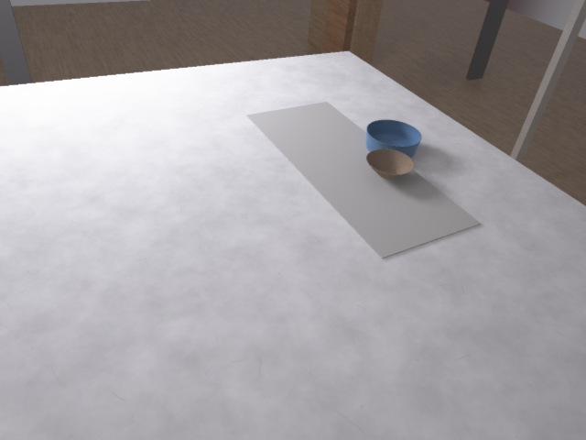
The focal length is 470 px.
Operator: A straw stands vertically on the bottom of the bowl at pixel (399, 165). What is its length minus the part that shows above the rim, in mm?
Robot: roughly 27 mm
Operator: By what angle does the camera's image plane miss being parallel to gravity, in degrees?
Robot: roughly 39°
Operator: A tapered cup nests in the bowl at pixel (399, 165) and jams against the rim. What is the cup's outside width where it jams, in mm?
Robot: roughly 91 mm
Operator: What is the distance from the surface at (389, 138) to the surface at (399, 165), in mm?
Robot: roughly 124 mm
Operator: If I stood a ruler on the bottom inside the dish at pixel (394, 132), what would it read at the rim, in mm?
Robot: roughly 33 mm
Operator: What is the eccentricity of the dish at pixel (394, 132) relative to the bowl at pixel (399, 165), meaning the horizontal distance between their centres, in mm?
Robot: roughly 110 mm
